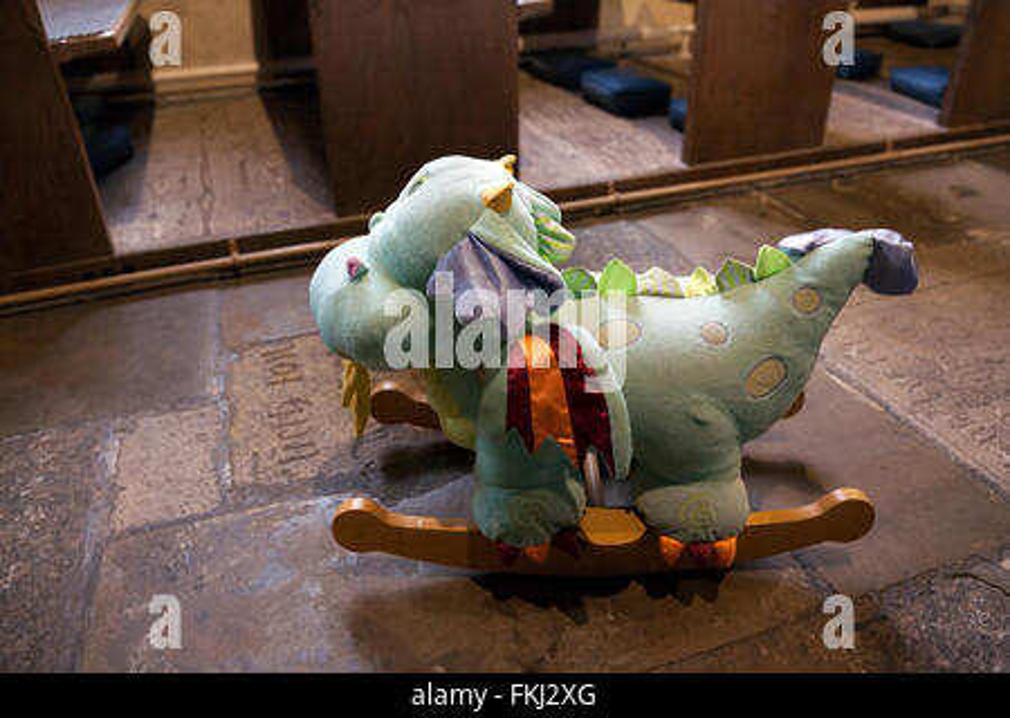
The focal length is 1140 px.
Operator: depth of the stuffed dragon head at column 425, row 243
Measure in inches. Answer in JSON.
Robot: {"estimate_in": 48.7}
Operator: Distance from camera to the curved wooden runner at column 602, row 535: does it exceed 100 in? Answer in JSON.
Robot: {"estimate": false}
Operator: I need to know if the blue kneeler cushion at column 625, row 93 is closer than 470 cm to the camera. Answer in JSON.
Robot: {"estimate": true}
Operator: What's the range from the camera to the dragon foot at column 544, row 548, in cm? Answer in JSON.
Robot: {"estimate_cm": 134.4}
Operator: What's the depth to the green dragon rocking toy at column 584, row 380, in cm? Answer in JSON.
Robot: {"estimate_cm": 123.8}
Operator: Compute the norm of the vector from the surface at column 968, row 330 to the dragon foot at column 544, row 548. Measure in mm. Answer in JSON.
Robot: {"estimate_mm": 985}
